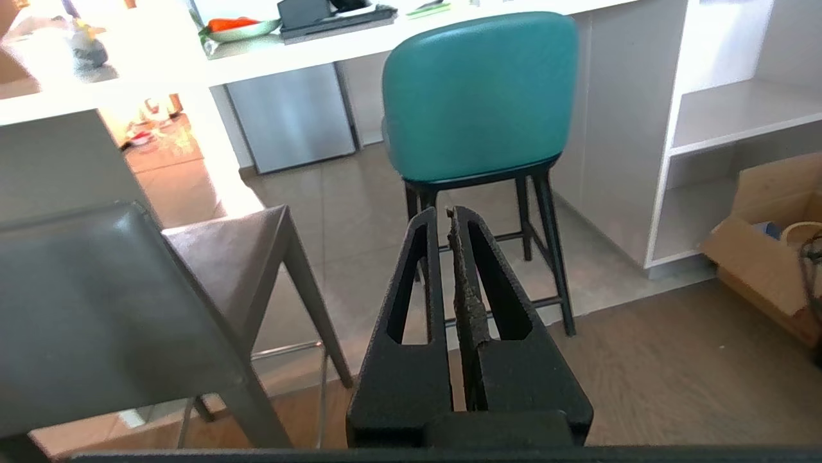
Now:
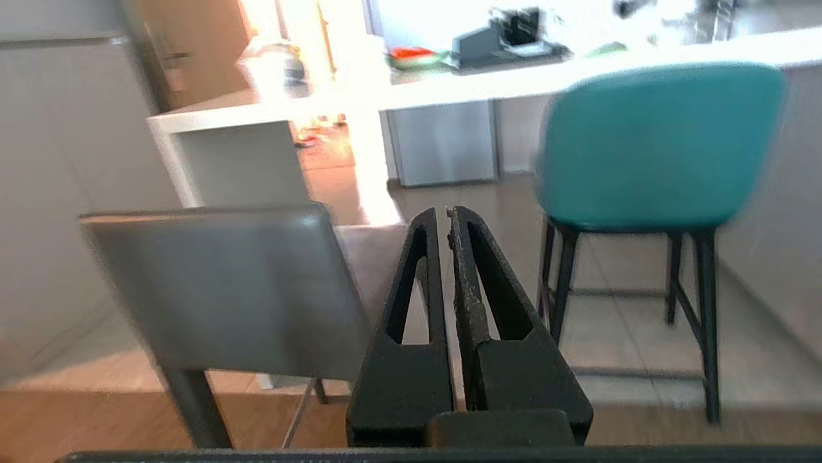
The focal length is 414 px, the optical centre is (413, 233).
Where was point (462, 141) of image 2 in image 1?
[315, 118]
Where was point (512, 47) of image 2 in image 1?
[342, 13]
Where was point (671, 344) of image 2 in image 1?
[531, 277]
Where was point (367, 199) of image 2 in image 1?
[222, 192]
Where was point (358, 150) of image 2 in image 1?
[202, 142]
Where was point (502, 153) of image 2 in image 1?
[358, 126]
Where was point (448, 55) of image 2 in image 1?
[278, 25]
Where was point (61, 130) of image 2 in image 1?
out of view
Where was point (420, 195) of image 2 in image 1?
[280, 180]
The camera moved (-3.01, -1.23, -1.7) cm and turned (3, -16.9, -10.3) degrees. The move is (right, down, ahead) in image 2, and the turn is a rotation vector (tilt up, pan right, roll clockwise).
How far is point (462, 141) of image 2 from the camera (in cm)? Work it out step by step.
Same point in image 1: (315, 118)
Lens distortion: small
Without the rotation = (315, 118) rotated by (-3, 16.9, 10.3) degrees = (458, 139)
Disparity in x = 458 − 462 = -4 px, too small to triangulate
Estimated depth ≈ 252.5 cm
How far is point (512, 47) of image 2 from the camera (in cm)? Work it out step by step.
Same point in image 1: (342, 13)
Lens distortion: small
Without the rotation = (342, 13) rotated by (-3, 16.9, 10.3) degrees = (503, 41)
Disparity in x = 503 − 512 = -9 px, too small to triangulate
Estimated depth ≈ 102.6 cm
